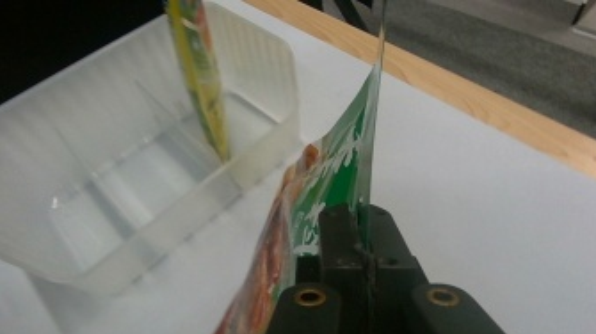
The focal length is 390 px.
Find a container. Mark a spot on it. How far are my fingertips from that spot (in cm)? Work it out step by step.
Where the fingertips would meet: at (348, 235), depth ≈ 11.2 cm
Container: at (91, 178), depth ≈ 35.8 cm
Forward = object depth - fingertip depth = 35.8 - 11.2 = 24.6 cm
Right of the fingertips ≈ -21.9 cm
Down from the fingertips ≈ -3.8 cm
Straight-line distance = sqrt(forward^2 + right^2 + down^2) = sqrt(24.6^2 + (-21.9)^2 + (-3.8)^2) = 33.2 cm
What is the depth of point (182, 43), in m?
0.23
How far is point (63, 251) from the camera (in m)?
0.32
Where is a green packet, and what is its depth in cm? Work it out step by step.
Pixel: (203, 73)
Opposite edges: (185, 83), (218, 75)
Apparent size = sqrt((218 - 185)^2 + (83 - 75)^2) = 34 px
True size ≈ 2.3 cm
Distance = focal length * true size / apparent size = 390 * 2.3 / 34 = 26.4 cm
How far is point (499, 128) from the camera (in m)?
0.36
